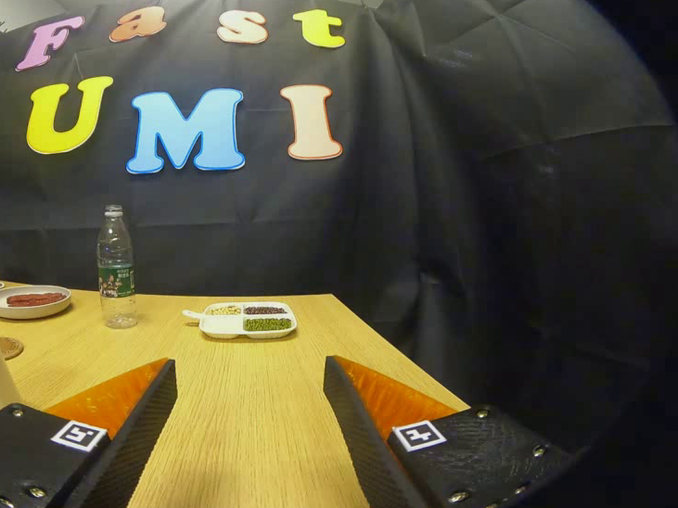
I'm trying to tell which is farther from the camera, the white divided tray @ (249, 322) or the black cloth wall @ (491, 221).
The more distant is the black cloth wall.
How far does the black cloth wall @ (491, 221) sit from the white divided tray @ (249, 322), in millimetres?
~579 millimeters
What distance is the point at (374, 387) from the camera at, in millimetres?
Roughly 123 millimeters from the viewpoint.
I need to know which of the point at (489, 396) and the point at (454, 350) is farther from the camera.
The point at (454, 350), by depth.
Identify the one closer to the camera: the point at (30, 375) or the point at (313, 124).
The point at (30, 375) is in front.
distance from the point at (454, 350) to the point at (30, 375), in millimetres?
approx 883 millimeters
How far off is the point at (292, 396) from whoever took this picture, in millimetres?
Roughly 270 millimeters from the viewpoint.
